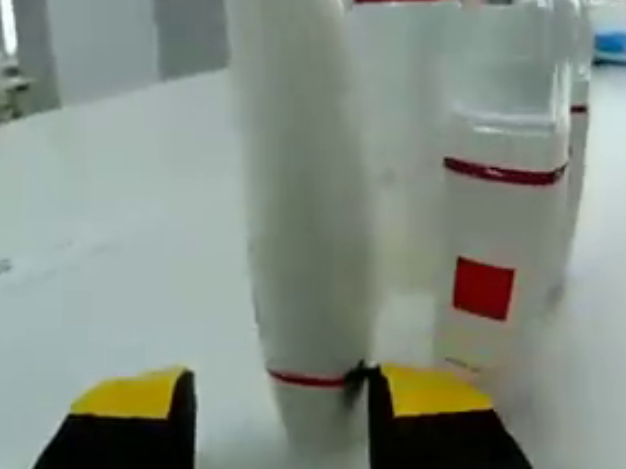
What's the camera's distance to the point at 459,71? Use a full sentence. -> The camera is separated from the point at 459,71 by 98 millimetres.
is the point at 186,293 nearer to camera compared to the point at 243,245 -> Yes.
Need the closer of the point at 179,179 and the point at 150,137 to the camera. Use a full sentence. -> Checking the point at 179,179 against the point at 150,137, the one with less depth is the point at 179,179.
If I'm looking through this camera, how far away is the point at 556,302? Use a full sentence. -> The camera sees the point at 556,302 at a depth of 181 millimetres.
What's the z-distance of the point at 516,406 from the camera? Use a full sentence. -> The z-distance from the camera to the point at 516,406 is 136 millimetres.
